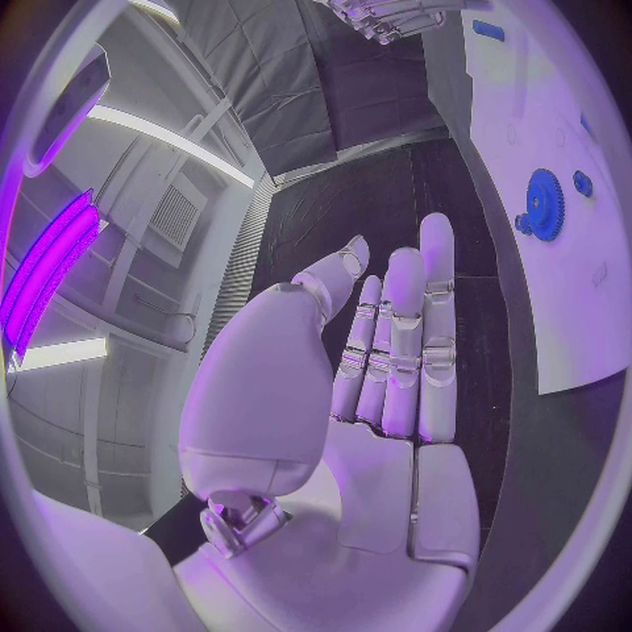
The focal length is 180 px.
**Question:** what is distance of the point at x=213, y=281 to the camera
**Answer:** 146.1 centimetres

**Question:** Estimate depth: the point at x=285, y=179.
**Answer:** 141.7 centimetres

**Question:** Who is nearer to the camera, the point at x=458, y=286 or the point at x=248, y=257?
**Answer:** the point at x=458, y=286

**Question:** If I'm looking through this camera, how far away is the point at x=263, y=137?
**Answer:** 105.7 centimetres

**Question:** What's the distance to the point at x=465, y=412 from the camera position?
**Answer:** 46.6 centimetres

